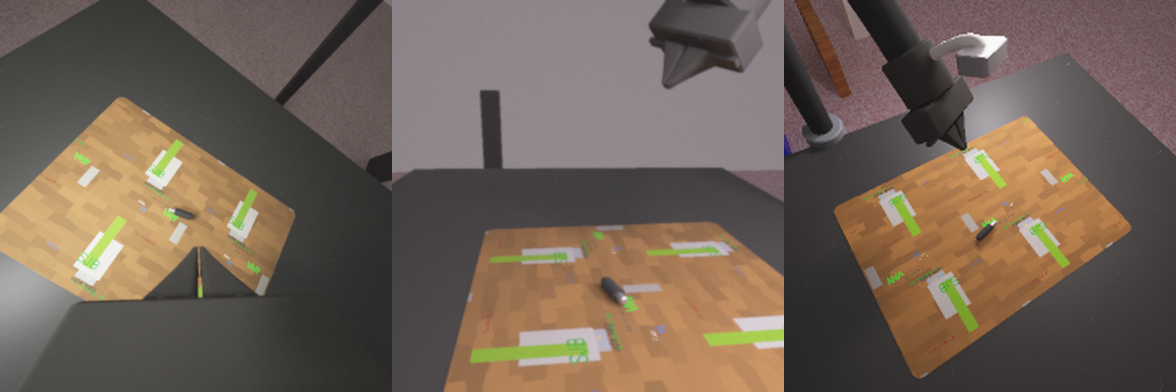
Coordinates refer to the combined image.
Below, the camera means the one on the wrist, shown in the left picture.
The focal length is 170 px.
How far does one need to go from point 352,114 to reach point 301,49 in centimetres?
90.8

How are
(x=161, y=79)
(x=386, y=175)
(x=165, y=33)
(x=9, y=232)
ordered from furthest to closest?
(x=386, y=175)
(x=165, y=33)
(x=161, y=79)
(x=9, y=232)

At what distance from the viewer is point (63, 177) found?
0.319m

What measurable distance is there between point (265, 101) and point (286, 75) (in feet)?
5.613

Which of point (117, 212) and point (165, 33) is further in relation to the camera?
point (165, 33)

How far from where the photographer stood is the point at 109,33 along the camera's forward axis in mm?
413

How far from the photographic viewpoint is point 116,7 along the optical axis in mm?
434

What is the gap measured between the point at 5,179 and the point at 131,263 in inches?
10.76

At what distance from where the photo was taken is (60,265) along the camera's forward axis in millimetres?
287

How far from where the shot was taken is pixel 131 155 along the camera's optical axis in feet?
1.164

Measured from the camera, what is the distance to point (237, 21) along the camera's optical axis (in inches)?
67.42

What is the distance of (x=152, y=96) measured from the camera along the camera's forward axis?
39.8 centimetres

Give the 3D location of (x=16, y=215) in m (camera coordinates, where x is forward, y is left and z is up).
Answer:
(0.290, 0.313, -0.035)

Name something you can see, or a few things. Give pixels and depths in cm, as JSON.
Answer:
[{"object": "plug", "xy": [181, 213], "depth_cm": 33.5}]

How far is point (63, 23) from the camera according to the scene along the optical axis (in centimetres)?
39.2

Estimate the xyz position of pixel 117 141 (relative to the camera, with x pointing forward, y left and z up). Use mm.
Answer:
(356, 167, 116)

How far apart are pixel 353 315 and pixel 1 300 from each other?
68.7 cm

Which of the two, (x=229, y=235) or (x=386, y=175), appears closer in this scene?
(x=229, y=235)
